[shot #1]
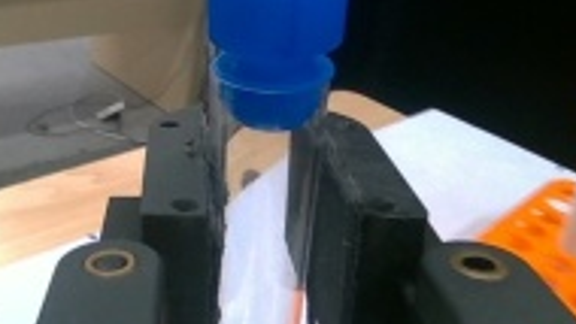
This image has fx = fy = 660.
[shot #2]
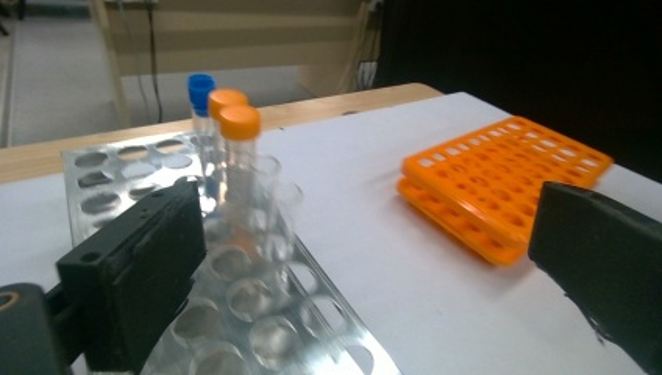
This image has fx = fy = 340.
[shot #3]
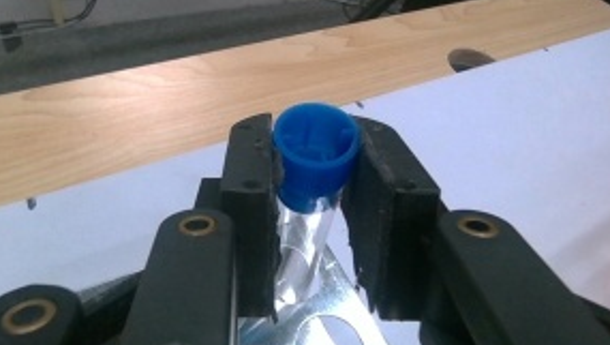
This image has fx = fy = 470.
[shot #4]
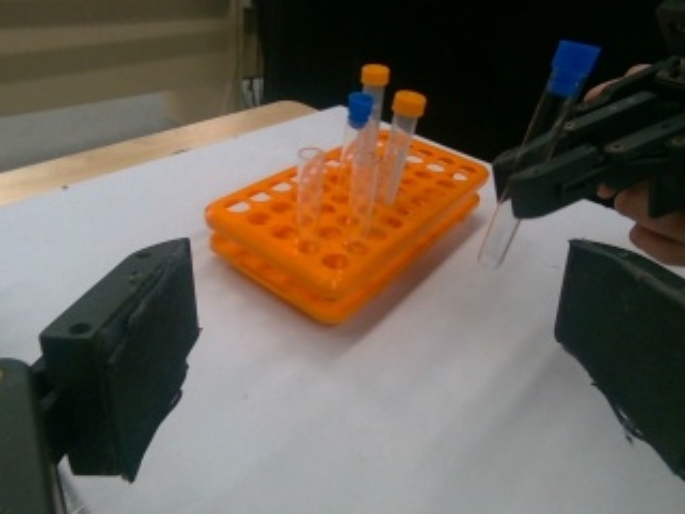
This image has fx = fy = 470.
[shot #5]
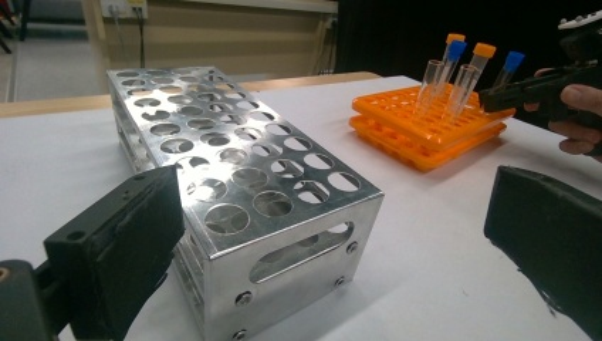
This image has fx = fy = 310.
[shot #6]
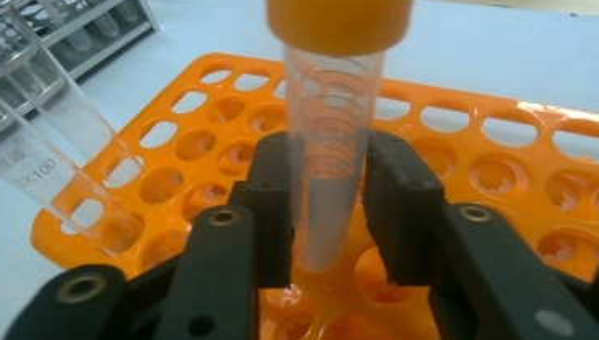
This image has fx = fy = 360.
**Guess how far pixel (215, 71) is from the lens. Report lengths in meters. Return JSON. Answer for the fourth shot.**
{"answer_m": 1.81}

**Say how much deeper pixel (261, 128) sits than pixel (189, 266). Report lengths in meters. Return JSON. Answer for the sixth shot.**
{"answer_m": 0.10}

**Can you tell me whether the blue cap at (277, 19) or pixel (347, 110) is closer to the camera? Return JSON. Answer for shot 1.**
{"answer": "blue cap at (277, 19)"}

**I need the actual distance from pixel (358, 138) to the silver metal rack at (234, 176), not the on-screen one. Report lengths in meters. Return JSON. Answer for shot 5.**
{"answer_m": 0.26}

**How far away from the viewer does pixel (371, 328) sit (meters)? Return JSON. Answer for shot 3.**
{"answer_m": 0.13}

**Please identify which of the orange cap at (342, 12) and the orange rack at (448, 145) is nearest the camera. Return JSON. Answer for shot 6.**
{"answer": "orange cap"}

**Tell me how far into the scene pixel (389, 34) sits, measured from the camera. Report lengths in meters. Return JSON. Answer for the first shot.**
{"answer_m": 1.46}

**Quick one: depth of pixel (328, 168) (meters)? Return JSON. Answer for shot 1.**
{"answer_m": 0.09}

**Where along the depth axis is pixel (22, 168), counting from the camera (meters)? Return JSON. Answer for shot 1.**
{"answer_m": 1.67}

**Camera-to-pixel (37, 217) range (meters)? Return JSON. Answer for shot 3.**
{"answer_m": 0.21}

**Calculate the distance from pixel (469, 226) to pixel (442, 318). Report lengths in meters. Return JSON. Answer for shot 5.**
{"answer_m": 0.11}

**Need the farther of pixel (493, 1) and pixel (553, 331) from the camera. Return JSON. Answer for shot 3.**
{"answer": "pixel (493, 1)"}

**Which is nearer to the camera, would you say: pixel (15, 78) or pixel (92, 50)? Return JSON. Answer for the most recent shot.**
{"answer": "pixel (15, 78)"}

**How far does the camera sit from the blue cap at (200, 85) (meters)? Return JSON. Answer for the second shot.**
{"answer_m": 0.20}

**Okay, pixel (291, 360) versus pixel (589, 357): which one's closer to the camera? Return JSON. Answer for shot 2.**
{"answer": "pixel (291, 360)"}

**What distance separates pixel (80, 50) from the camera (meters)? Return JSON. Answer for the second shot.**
{"answer_m": 2.39}

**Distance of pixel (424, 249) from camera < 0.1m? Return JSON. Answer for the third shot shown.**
{"answer": true}

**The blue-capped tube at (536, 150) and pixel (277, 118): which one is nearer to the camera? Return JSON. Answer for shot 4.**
{"answer": "blue-capped tube at (536, 150)"}

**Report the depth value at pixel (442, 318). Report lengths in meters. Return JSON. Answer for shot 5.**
{"answer_m": 0.19}

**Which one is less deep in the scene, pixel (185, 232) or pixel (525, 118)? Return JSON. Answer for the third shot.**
{"answer": "pixel (185, 232)"}

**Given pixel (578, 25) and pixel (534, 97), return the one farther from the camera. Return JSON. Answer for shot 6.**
{"answer": "pixel (578, 25)"}

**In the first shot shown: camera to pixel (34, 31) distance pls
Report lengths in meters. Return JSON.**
{"answer_m": 1.58}

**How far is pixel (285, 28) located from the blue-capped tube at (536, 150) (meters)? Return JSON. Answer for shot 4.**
{"answer_m": 1.40}

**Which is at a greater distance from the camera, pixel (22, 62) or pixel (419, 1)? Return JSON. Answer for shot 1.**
{"answer": "pixel (22, 62)"}

